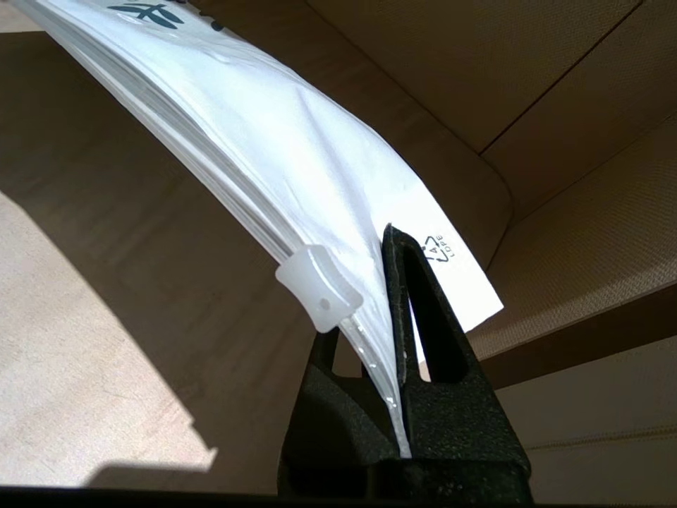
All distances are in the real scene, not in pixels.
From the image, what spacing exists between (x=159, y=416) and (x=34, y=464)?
0.04 m

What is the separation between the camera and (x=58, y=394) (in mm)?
156

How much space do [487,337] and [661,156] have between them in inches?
4.31

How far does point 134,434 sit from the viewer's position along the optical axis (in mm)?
160

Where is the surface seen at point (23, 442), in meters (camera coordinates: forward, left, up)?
(0.146, 0.101, -0.061)

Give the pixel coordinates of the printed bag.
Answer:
(282, 148)

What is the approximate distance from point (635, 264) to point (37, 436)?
20.6cm

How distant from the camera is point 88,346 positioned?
0.17 meters

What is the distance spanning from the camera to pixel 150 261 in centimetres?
19.0

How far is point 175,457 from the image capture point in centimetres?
16.2

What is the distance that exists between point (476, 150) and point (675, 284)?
20.6cm

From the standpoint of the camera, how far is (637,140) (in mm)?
234

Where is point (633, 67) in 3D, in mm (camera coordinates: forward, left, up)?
(239, -155, 98)

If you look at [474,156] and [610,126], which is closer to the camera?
[610,126]

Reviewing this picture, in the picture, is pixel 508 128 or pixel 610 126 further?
pixel 508 128

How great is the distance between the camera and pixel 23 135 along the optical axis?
7.53 inches

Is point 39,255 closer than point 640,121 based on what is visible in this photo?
Yes

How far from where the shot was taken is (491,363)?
0.20 metres
